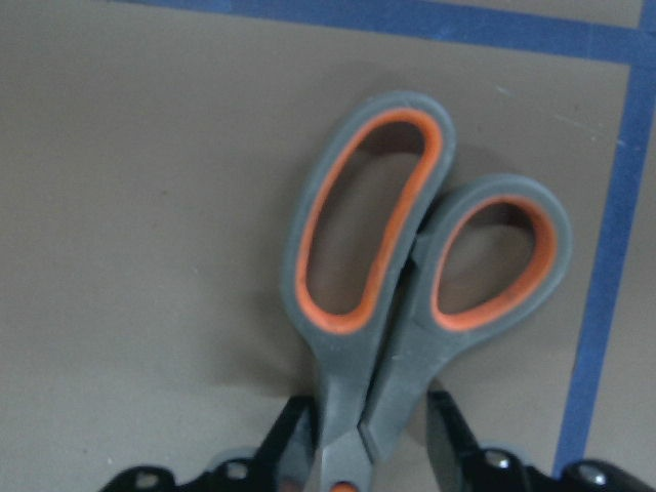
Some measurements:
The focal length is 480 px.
Input: I need to know if the point at [309, 149] is closer than 5cm to the camera.
Output: no
Input: Depth of the point at [423, 97] from the viewer (centimeters)? Roughly is fine. Number only.
Output: 13
Input: Estimate the distance between the camera and the point at [428, 291]. Give it in centimeters. Roughly is fine. Number only.
Output: 13
Input: Tell me the distance between the camera and the point at [473, 101]. Give it in centimeters. Roughly is fine. Number only.
Output: 14
Input: If I'm looking through this camera, how far away is the point at [421, 198] (centimeters)? Roughly is fine. Number only.
Output: 13
Input: Between the point at [309, 149] and the point at [423, 97], how far is it (centimeters)? Roughly is fine. Number only.
Output: 3
Input: please estimate depth for the point at [48, 455]
Give it in centimeters. Roughly is fine. Number only.
Output: 14
